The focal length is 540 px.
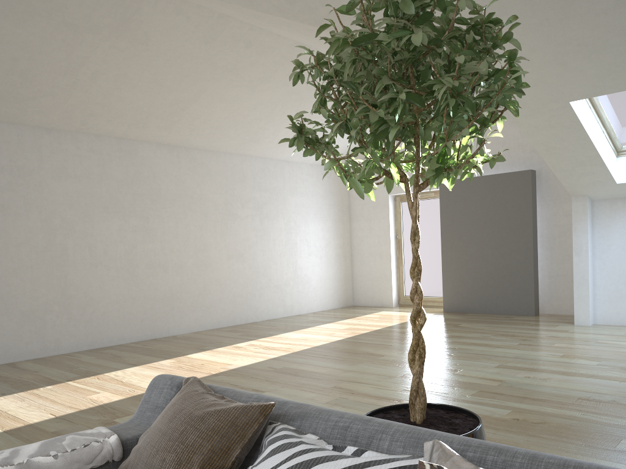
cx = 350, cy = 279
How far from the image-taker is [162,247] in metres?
7.77

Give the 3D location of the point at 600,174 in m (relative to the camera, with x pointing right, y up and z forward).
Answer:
(3.00, 1.26, 6.51)

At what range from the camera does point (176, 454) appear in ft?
4.96

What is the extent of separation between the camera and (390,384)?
4544 millimetres

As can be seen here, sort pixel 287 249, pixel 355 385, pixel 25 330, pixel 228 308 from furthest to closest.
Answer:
1. pixel 287 249
2. pixel 228 308
3. pixel 25 330
4. pixel 355 385

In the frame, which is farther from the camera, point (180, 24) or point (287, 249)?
point (287, 249)

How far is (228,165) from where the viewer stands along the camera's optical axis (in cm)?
866

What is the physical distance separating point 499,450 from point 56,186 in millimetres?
6913

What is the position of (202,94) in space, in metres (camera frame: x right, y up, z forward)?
(-1.90, 2.38, 6.96)

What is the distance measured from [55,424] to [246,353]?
2.59 metres

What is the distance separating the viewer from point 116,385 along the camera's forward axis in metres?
4.95

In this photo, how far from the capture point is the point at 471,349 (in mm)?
5902

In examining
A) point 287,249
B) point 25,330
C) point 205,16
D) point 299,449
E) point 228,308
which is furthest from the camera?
point 287,249

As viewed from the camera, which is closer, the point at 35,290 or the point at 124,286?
the point at 35,290

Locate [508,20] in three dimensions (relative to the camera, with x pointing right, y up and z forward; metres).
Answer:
(0.52, 0.86, 1.80)

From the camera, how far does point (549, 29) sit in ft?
14.5

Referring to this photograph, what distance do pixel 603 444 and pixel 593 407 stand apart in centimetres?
71

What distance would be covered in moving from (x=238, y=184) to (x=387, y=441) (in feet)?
26.0

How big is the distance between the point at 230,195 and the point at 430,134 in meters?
7.37

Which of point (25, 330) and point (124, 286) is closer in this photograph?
point (25, 330)

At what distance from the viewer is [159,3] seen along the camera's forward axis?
5.32 meters

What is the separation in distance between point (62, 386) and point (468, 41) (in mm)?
4877

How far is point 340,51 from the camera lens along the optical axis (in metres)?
1.52
